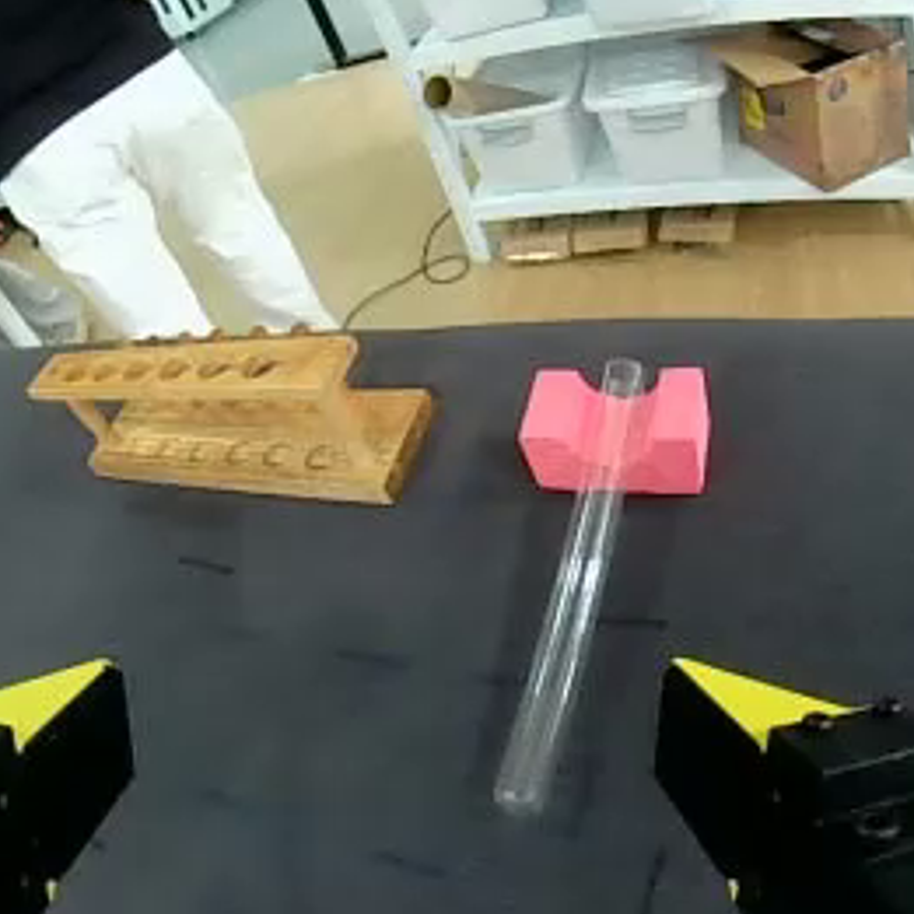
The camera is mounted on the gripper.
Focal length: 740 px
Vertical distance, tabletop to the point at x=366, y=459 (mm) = 18
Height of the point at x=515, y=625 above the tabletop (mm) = 0
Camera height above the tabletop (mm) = 274
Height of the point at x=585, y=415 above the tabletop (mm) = 29
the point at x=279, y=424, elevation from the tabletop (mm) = 21
